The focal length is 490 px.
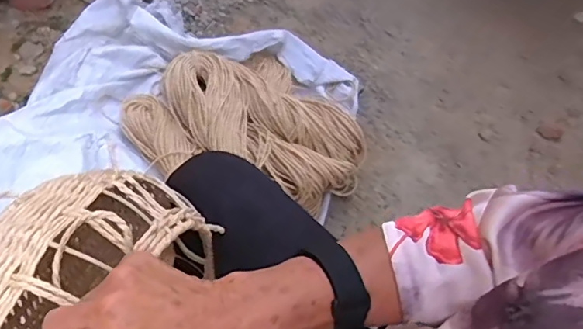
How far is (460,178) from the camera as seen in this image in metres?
1.299

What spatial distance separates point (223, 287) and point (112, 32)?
1.110 m

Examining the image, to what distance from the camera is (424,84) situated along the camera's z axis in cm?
150.6

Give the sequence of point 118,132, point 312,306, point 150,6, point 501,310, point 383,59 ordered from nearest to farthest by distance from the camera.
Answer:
point 501,310 → point 312,306 → point 118,132 → point 150,6 → point 383,59

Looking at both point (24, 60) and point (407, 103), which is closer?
point (24, 60)

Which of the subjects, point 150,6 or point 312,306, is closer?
point 312,306

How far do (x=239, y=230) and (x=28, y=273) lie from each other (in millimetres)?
211

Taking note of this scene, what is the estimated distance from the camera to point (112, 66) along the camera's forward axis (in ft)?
3.819

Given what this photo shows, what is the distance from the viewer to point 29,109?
0.989 meters

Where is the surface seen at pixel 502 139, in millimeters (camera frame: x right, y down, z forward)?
(583, -72, 1397)

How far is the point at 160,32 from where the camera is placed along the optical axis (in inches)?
48.47

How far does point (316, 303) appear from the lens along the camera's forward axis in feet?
1.058

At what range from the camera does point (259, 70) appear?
1.252 m

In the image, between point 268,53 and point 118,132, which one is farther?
point 268,53

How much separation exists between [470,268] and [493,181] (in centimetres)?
105.1

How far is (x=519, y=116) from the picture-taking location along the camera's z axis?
1467mm

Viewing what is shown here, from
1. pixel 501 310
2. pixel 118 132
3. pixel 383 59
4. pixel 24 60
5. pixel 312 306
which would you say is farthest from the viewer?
pixel 383 59

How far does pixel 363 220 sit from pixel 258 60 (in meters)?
0.490

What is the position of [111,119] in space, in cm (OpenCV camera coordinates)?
(-41.0, -10.3, 110.0)

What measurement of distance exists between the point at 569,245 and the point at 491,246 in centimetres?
5.2

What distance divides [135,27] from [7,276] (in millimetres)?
1038

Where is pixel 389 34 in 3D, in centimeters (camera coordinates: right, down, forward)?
(34.8, -46.4, 174.9)

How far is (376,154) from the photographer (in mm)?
1273
